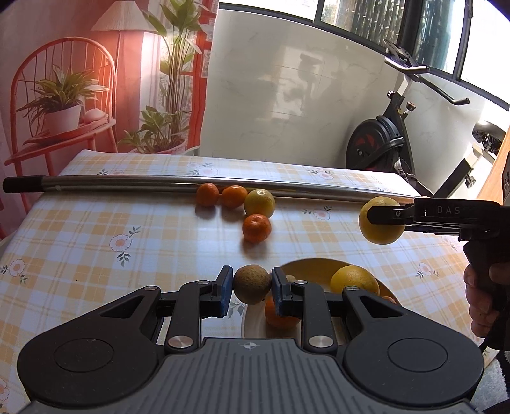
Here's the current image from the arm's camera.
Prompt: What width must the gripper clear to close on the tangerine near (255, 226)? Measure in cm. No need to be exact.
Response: About 4 cm, judging by the image.

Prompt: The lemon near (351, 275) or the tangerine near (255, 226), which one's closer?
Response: Should be the lemon.

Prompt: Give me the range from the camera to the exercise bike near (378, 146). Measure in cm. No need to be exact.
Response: 120 cm, roughly.

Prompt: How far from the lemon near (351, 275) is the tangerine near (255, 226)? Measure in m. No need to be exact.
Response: Approximately 0.14 m.

